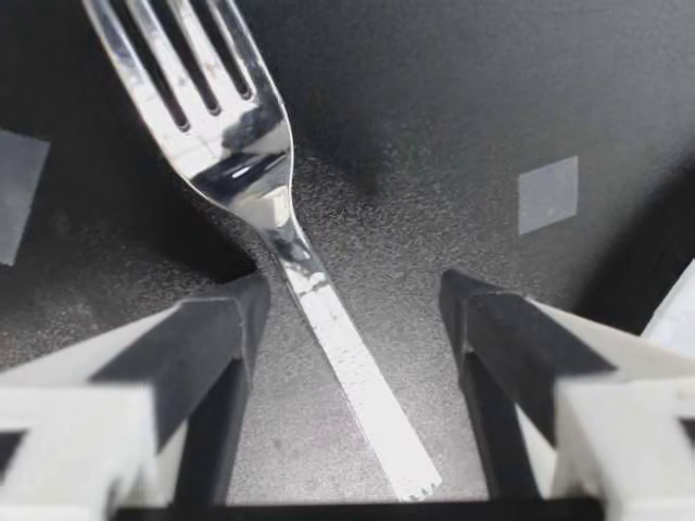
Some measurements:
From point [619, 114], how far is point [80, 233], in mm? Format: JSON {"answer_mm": 136}
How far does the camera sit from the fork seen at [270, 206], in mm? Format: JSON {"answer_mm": 152}
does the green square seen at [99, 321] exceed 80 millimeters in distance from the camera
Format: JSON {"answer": null}
